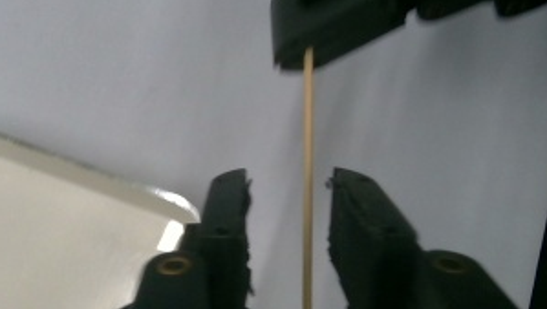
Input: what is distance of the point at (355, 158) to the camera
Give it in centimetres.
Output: 18.6 centimetres
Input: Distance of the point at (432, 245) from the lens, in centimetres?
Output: 17.7 centimetres
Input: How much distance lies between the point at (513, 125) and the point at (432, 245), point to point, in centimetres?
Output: 7.1 centimetres
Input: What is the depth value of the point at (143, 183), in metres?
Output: 0.177 metres
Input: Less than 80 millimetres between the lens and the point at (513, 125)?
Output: no
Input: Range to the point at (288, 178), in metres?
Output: 0.182 metres
